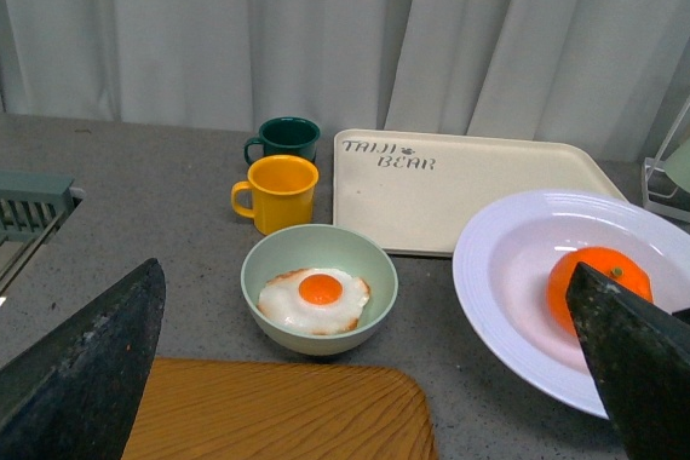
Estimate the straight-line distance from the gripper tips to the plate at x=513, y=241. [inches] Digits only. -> 15.3
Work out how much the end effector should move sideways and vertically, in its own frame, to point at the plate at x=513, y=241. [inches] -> right 6.8 / down 7.9
